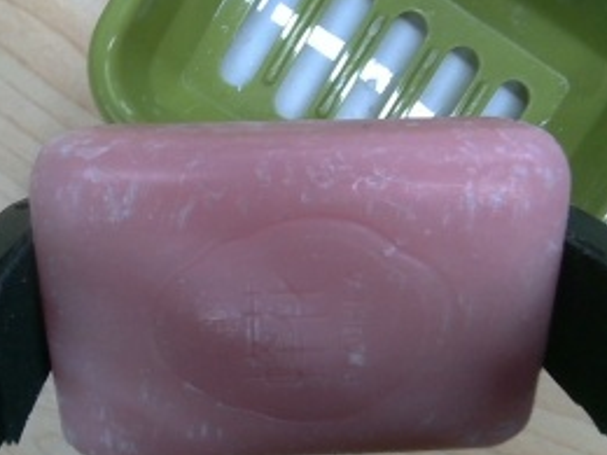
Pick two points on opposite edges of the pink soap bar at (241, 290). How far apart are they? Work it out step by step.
Actual span ~ 7.3 cm
Opposite edges: (42, 295), (554, 283)
Span in pixels = sqrt((554 - 42)**2 + (295 - 283)**2) = 512 px
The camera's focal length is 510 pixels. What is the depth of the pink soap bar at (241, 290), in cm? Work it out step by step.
Depth = focal length * actual span / span in pixels = 510 * 7.3 / 512 = 7.3 cm
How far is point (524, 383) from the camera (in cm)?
7.6
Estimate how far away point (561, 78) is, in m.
0.14
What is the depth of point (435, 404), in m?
0.07
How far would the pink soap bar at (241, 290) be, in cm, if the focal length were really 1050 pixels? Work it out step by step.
Depth = focal length * actual span / span in pixels = 1050 * 7.3 / 512 = 15.0 cm
